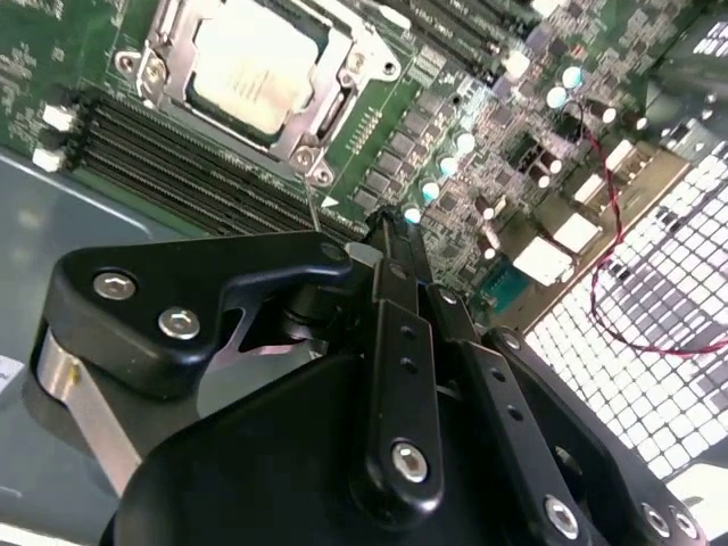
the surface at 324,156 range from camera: 8 inches
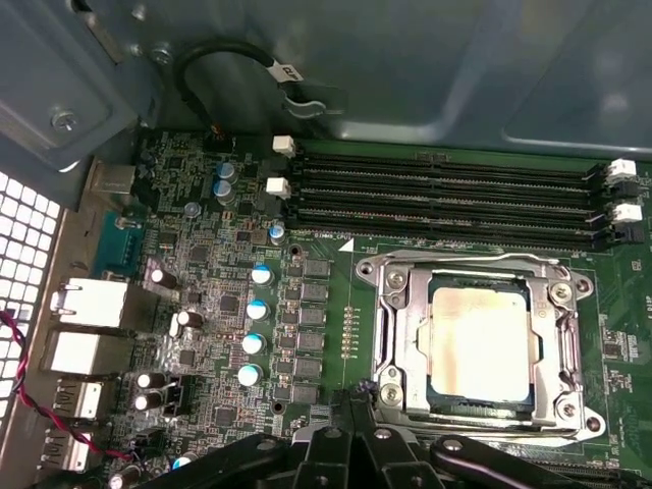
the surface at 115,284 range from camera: 6 inches
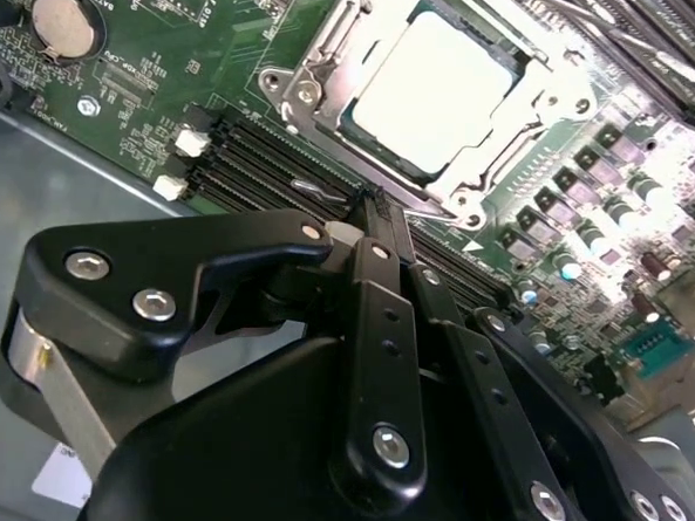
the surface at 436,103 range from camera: 6 inches
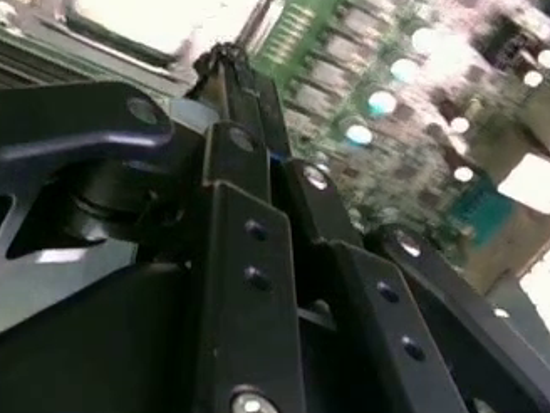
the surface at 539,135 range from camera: 10 inches
